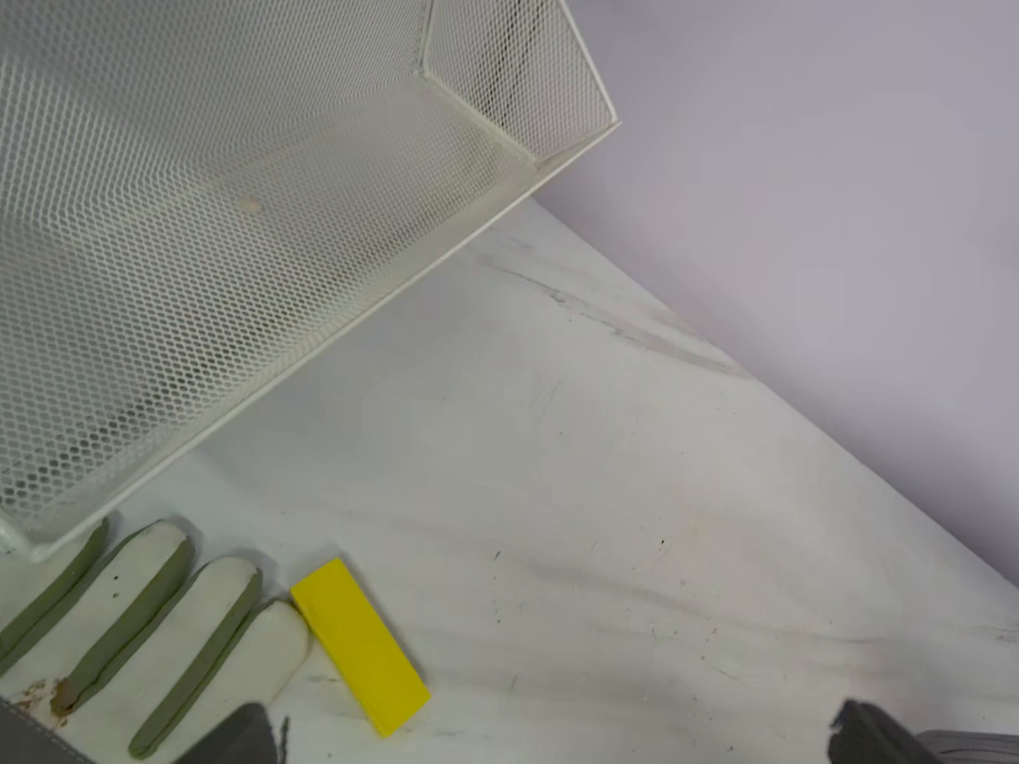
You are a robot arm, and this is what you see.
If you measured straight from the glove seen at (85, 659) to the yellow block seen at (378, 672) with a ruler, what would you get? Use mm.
133 mm.
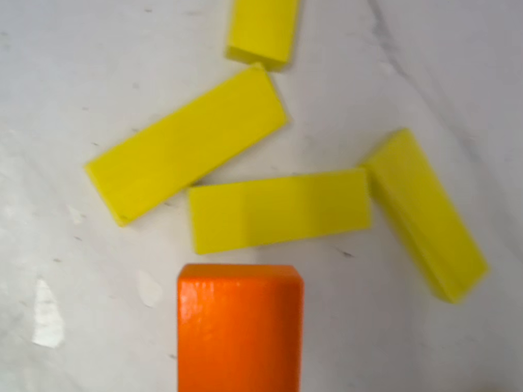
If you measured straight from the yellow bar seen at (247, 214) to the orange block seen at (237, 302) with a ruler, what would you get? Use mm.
89 mm.
